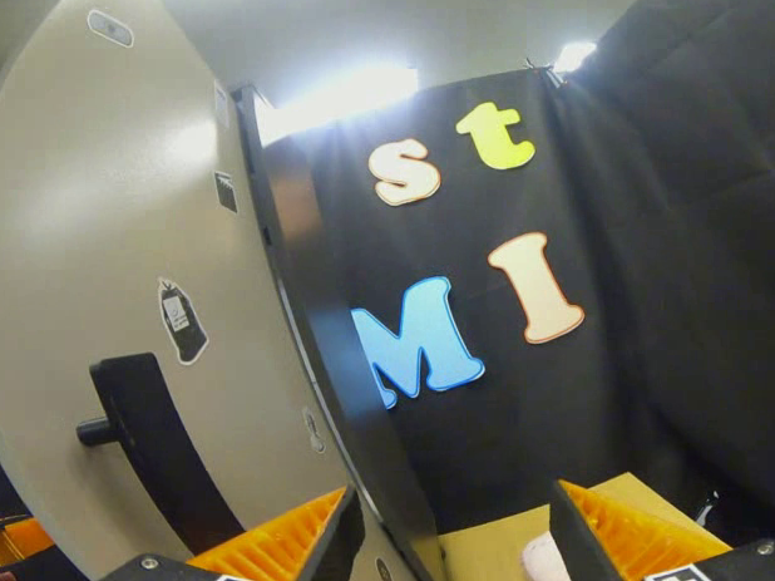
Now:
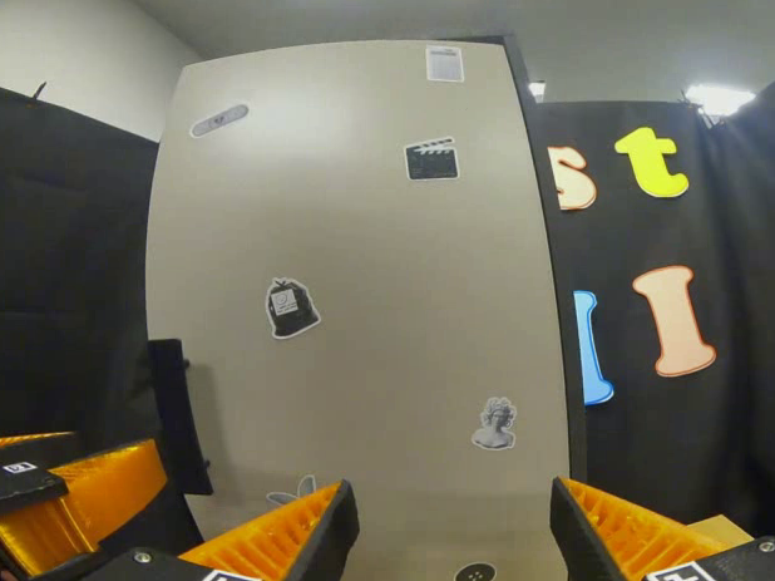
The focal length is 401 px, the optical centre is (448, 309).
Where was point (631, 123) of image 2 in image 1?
[471, 101]
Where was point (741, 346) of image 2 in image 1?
[613, 300]
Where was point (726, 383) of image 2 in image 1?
[602, 339]
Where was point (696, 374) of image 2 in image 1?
[567, 336]
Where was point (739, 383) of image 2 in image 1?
[617, 337]
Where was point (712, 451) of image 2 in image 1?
[606, 407]
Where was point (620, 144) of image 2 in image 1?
[461, 125]
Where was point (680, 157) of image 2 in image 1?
[525, 124]
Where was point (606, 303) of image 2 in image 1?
[462, 283]
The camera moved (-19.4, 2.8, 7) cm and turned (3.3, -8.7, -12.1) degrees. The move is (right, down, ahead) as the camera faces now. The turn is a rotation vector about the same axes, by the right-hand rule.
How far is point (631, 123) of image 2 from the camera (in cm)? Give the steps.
Same point in image 1: (471, 101)
Lens distortion: too large to triangulate
Depth by eye ~ 109.7 cm
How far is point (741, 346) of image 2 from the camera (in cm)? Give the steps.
Same point in image 1: (613, 300)
Lens distortion: too large to triangulate
Depth by eye ~ 83.3 cm
